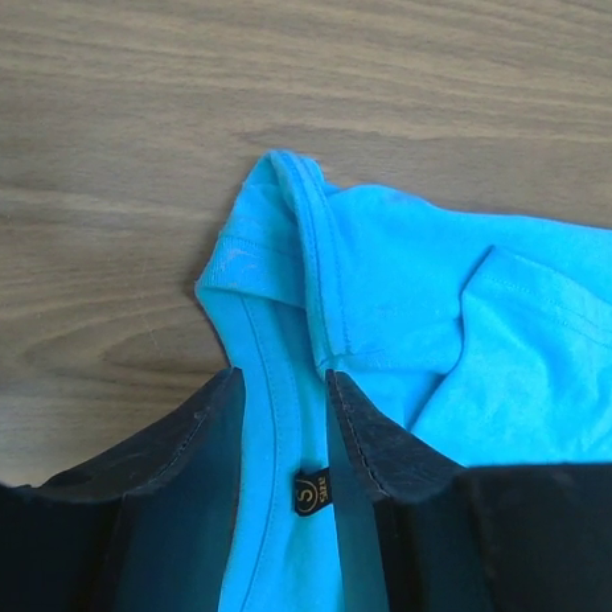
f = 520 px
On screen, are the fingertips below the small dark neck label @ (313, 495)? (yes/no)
No.
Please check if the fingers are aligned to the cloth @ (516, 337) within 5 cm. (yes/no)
no
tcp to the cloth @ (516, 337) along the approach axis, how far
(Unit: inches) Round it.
Roughly 2 in.
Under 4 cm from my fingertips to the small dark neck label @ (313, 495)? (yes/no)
no
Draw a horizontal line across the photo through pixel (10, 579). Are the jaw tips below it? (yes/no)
No.
